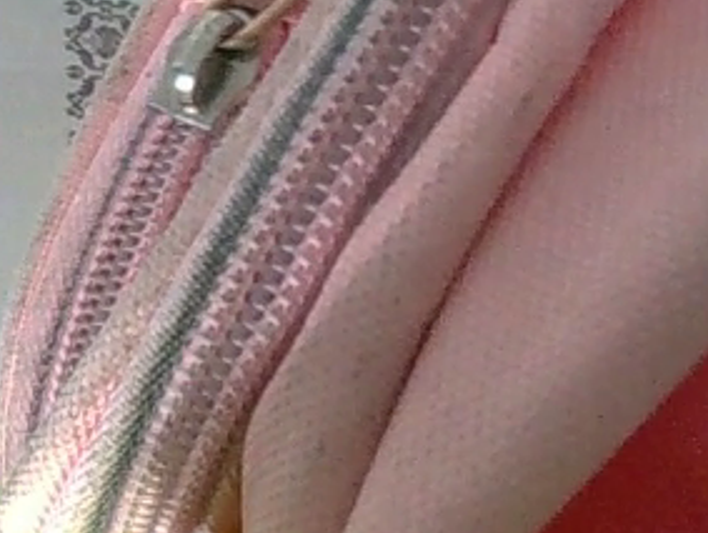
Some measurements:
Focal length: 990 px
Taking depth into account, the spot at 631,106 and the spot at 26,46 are seventy-eight centimetres apart.
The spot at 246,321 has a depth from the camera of eight centimetres.
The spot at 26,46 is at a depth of seventy-eight centimetres.
